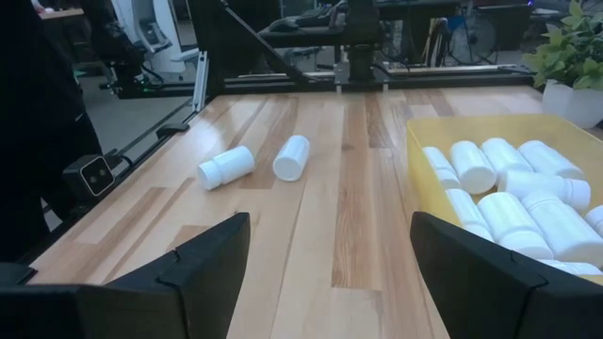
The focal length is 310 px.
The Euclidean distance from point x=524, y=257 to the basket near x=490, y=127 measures 37.9 cm.
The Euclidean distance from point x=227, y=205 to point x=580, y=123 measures 55.7 cm.
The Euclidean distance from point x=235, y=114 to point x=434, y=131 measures 41.0 cm.
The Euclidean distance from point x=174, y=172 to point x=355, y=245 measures 29.6 cm.
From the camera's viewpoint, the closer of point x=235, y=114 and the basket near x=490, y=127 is the basket near x=490, y=127.
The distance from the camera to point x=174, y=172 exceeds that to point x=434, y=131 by 6.2 cm.
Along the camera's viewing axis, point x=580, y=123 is 48.0 cm out.
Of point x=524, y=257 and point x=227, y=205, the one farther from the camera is point x=227, y=205.
